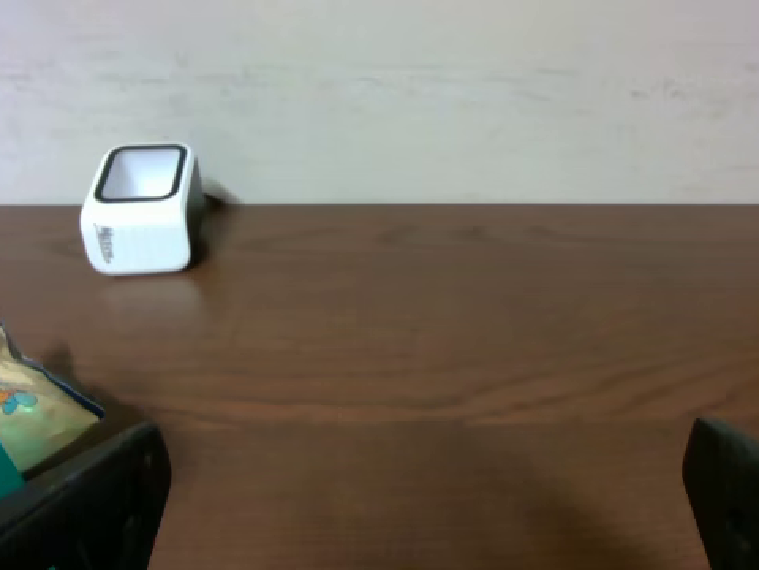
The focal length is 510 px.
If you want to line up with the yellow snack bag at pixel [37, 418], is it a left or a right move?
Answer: left
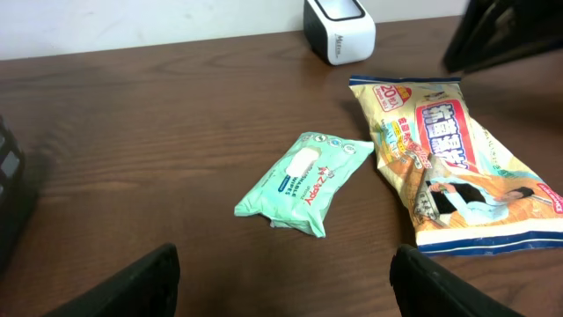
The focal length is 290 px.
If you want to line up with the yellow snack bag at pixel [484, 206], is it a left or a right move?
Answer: right
